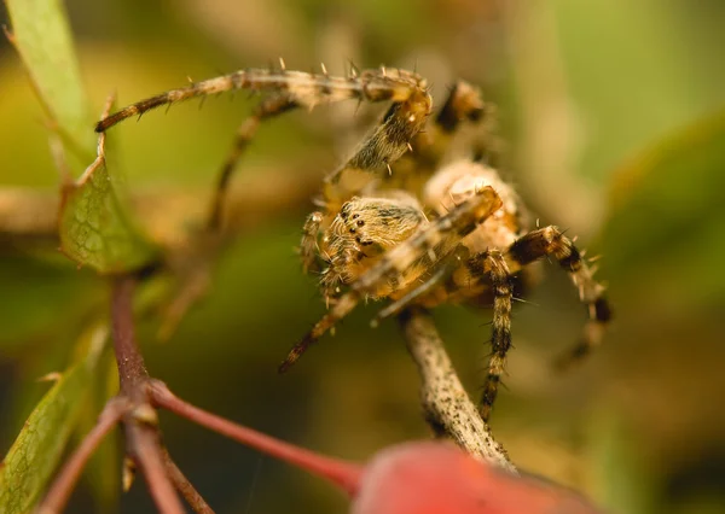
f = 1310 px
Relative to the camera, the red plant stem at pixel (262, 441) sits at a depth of 48 mm.
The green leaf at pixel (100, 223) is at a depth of 59 mm.
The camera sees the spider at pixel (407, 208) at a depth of 63 mm.
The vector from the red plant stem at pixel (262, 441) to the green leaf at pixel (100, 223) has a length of 16 mm.
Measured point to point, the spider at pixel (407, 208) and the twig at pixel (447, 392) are 10 mm apart.
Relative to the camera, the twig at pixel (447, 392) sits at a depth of 58 mm.
